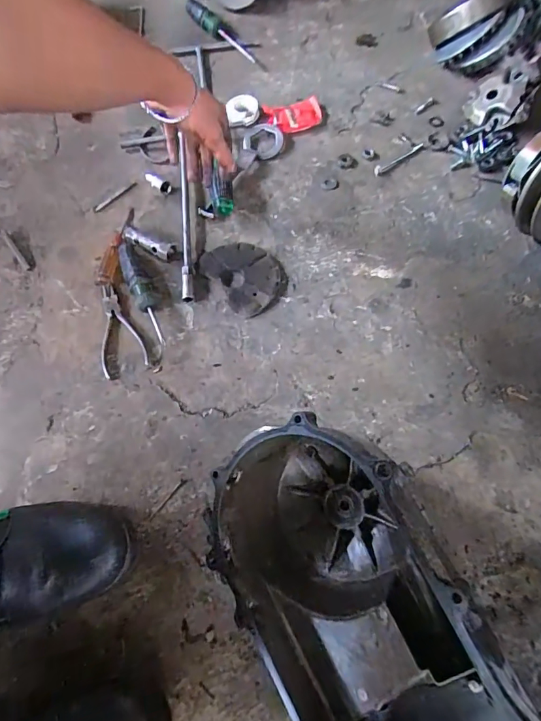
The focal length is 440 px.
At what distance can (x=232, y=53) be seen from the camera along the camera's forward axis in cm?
74.3

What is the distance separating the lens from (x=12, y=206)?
2.083 ft

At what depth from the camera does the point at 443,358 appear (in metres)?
0.52

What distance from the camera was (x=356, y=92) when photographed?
0.71 m

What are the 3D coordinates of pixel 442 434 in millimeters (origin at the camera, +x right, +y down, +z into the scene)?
(189, 81, 483)

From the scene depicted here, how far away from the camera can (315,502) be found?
1.449ft

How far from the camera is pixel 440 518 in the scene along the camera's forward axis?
443 millimetres

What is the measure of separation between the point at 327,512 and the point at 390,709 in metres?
0.16

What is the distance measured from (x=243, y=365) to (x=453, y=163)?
0.43m

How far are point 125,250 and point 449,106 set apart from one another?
0.54m

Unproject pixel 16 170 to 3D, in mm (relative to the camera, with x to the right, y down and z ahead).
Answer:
(-382, -285, 661)

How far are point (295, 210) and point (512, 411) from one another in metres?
0.38

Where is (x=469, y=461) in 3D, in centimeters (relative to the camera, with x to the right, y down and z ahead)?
(21.3, 10.8, 47.0)

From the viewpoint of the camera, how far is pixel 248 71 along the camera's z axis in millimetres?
723

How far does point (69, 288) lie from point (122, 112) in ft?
0.96

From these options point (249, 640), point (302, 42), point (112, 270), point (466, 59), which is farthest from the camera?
point (302, 42)

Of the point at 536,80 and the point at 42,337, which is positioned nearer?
the point at 42,337

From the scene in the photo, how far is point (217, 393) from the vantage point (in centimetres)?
51.4

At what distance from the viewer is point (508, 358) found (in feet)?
1.70

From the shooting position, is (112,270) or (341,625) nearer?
(341,625)

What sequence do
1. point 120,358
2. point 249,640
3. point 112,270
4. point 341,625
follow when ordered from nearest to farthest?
point 341,625 < point 249,640 < point 120,358 < point 112,270

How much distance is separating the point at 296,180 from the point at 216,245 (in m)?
0.16

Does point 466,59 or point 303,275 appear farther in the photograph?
point 466,59
